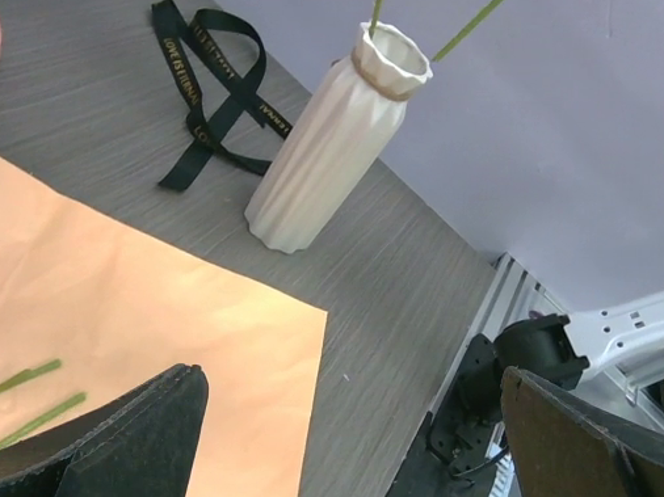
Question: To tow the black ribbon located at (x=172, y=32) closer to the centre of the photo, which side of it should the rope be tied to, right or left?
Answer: right

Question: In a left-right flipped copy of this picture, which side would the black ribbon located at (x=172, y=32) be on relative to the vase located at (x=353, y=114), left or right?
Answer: right

